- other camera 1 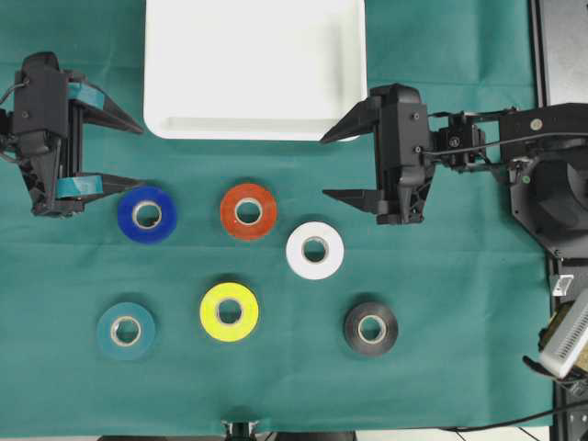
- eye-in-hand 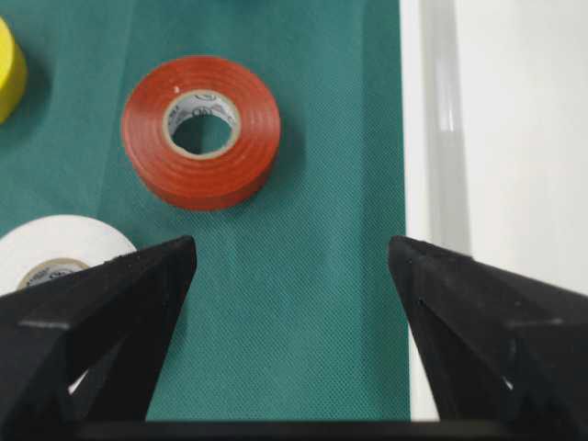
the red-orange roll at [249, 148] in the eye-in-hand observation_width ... 73 millimeters
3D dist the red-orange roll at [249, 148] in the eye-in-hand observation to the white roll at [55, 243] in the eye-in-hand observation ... 95 millimeters
